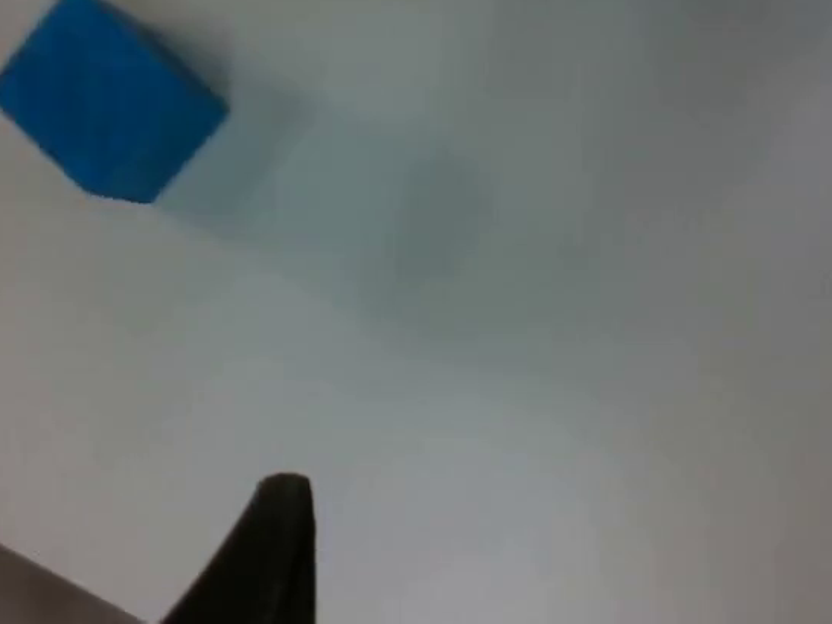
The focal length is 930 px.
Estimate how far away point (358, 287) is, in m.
0.33
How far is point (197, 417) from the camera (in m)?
0.34
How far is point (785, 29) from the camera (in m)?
0.31
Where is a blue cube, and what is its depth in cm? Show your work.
Position in the image: (105, 95)
Opposite edges: (31, 34), (182, 169)
Size in the image = sqrt((182 - 31)**2 + (169 - 34)**2) = 203 px
True size ~ 6.7 cm
Distance = focal length * true size / size in the image = 930 * 6.7 / 203 = 30.7 cm
